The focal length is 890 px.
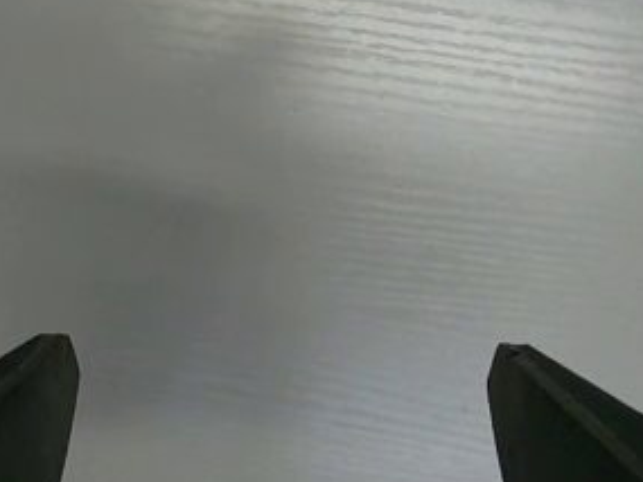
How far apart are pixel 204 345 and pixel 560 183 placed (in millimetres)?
125

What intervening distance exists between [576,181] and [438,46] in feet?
0.203

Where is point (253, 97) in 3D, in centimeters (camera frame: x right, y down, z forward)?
(-2.1, -4.4, 27.3)

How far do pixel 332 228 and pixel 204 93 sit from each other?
0.058 meters

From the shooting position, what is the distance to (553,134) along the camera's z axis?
281mm

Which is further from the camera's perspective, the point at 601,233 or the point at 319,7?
the point at 601,233

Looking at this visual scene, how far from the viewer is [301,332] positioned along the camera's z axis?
289mm

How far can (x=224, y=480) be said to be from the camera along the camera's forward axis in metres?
0.298

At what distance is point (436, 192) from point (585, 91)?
5.6cm

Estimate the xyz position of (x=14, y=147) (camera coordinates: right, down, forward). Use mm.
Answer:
(-95, -29, 271)

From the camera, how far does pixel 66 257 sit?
279 millimetres

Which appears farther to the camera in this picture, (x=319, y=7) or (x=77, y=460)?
(x=77, y=460)

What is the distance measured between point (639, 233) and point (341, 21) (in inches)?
4.63

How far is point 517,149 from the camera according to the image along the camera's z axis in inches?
11.08

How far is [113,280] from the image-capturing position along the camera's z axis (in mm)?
281

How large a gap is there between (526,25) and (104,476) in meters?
0.199

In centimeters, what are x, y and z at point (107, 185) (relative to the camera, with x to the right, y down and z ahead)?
(-6.7, -1.7, 27.5)

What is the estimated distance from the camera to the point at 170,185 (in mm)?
276

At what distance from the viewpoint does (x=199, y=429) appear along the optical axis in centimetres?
29.4

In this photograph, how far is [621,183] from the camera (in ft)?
0.938
